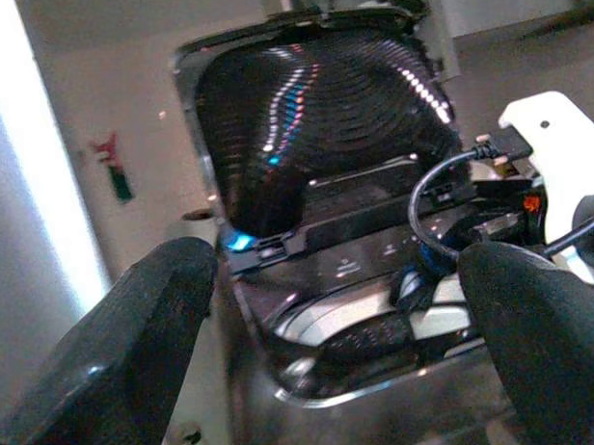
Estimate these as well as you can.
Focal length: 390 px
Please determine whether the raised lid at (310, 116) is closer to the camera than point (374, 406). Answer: Nope
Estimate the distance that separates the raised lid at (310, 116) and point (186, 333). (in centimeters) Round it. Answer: I'd say 56 centimeters.
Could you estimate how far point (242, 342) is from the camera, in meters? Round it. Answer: Close to 0.35 meters.
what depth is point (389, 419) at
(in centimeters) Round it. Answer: That's 29 centimeters.
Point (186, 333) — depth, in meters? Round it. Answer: The camera is 0.08 meters from point (186, 333).
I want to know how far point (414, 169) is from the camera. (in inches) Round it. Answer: I'd estimate 26 inches.
